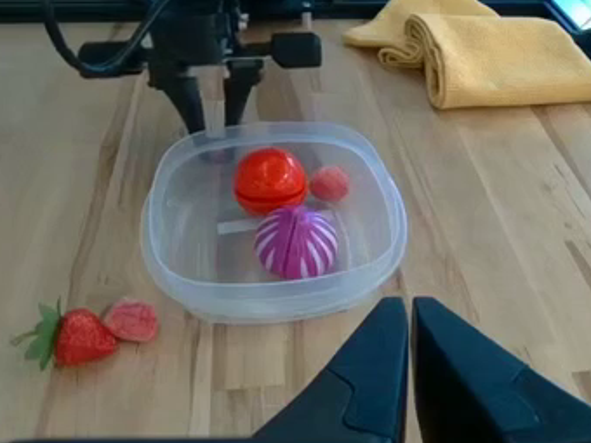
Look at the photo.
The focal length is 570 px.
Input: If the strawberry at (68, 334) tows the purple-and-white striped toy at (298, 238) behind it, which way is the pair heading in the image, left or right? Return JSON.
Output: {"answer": "left"}
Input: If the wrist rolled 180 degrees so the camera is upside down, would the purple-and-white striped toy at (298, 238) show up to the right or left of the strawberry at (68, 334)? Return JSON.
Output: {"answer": "left"}
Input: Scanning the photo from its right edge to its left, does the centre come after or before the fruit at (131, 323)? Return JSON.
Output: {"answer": "before"}
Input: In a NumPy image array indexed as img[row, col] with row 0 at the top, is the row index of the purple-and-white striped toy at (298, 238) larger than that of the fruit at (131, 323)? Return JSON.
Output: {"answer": "no"}
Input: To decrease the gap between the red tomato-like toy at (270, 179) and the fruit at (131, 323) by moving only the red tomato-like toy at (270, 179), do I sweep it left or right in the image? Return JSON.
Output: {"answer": "left"}
